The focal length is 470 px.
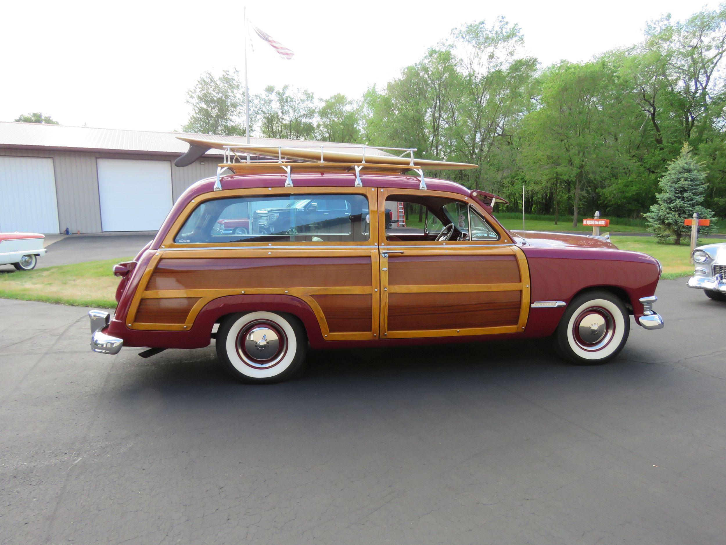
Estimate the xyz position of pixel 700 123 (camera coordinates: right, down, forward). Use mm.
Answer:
(23365, -10282, 32250)

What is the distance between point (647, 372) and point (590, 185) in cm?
3362

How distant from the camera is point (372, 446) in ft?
10.1

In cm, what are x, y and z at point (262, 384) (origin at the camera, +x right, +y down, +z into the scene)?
(-89, 100, 413)

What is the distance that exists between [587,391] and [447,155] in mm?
25386

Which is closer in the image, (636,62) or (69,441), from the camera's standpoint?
(69,441)

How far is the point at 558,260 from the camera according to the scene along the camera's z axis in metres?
4.36

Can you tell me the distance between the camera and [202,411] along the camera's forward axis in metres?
3.62

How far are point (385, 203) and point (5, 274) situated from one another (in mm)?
9389

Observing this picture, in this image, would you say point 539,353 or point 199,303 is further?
point 539,353

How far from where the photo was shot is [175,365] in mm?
4664

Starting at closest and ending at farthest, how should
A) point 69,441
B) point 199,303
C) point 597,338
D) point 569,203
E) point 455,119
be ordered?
point 69,441
point 199,303
point 597,338
point 455,119
point 569,203

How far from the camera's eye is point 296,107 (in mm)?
50500

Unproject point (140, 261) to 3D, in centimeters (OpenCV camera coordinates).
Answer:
(-186, -9, 390)

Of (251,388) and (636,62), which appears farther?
(636,62)

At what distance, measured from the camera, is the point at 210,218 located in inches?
159

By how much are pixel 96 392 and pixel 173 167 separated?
19.6 m

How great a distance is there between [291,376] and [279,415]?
2.23 feet

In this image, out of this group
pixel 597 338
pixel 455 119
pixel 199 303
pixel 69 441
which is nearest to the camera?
pixel 69 441

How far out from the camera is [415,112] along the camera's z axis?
27031 millimetres

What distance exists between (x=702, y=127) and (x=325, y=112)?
111ft

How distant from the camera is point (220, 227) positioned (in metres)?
4.02

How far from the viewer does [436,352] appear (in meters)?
5.05
